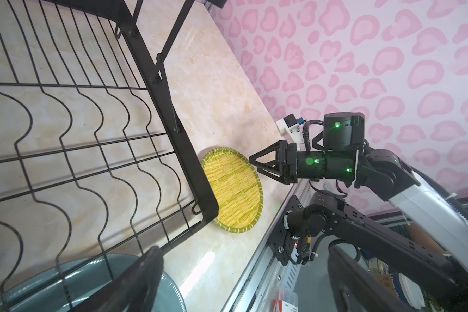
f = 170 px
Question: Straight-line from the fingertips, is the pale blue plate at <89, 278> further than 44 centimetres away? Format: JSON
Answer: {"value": false}

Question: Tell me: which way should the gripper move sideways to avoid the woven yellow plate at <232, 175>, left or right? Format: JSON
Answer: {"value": "right"}

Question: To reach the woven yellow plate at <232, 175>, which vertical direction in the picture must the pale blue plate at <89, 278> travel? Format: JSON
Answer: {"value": "up"}

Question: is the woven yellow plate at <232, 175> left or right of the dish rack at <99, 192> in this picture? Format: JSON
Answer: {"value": "right"}

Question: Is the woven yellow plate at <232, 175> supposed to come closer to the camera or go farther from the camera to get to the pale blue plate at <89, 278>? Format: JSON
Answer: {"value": "closer"}

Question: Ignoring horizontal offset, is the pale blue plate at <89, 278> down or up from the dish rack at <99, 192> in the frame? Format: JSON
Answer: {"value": "down"}

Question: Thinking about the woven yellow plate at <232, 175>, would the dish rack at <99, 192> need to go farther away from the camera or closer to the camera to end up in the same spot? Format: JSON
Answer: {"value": "farther"}

